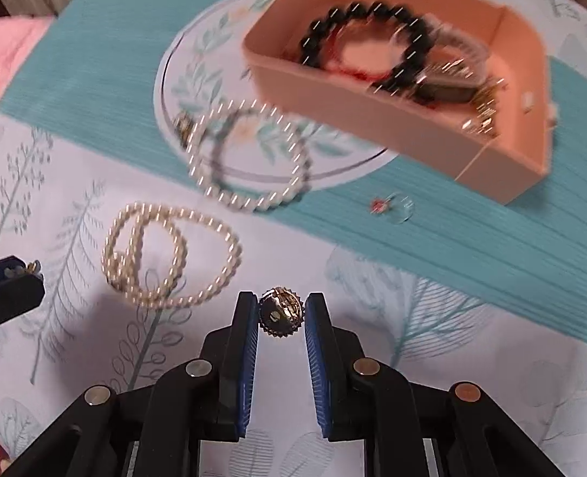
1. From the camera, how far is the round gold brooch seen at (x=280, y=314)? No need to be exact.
13 centimetres, roughly.
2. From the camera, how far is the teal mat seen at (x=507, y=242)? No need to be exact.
17 centimetres, roughly.
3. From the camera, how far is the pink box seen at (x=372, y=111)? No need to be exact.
16 centimetres, roughly.
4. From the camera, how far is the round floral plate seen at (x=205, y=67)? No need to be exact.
22 centimetres, roughly.
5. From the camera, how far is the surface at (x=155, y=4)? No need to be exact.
25 centimetres, roughly.
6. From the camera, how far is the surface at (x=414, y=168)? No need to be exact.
18 centimetres, roughly.
